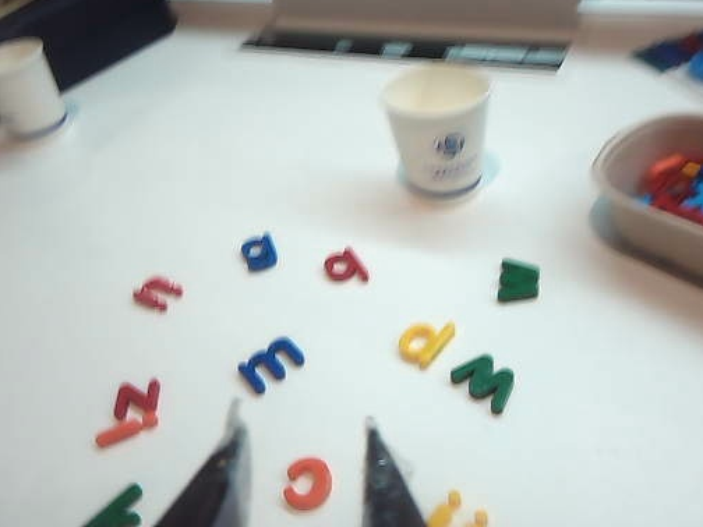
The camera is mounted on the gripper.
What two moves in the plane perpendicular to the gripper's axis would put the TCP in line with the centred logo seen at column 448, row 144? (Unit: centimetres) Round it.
6 cm to the right / 11 cm down.

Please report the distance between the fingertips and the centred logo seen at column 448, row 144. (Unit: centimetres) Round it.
Roughly 33 cm.

